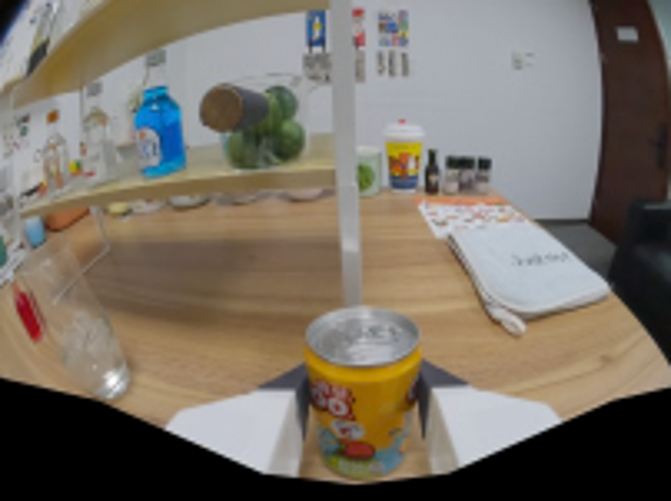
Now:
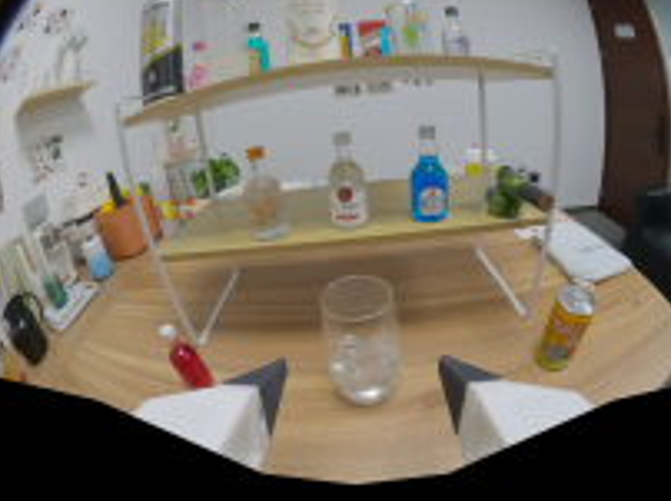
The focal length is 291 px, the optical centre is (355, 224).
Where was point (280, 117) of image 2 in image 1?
hidden
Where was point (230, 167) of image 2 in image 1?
hidden
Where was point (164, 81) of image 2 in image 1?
[31, 68]
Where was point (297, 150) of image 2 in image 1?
hidden
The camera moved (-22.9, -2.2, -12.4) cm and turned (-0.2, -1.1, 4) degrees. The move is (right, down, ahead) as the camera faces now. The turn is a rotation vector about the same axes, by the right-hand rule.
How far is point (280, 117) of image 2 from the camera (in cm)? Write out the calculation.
Match in image 1: hidden, so can't triangulate
Estimated depth ≈ 194.5 cm
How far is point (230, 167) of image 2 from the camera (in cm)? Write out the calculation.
Match in image 1: hidden, so can't triangulate
Estimated depth ≈ 142.4 cm
